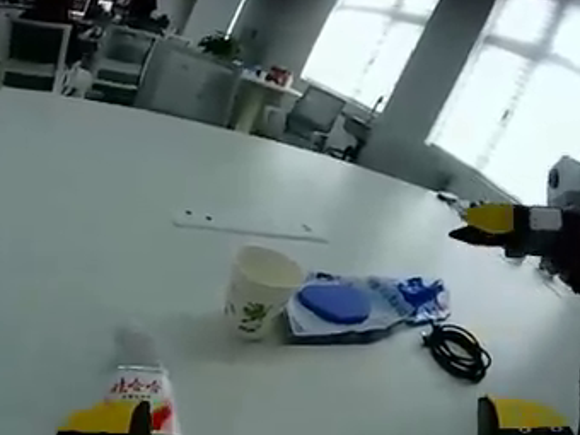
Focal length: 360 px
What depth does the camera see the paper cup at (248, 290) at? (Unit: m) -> 0.33 m
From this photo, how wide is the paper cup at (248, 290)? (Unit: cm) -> 6 cm
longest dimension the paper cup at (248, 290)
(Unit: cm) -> 9 cm
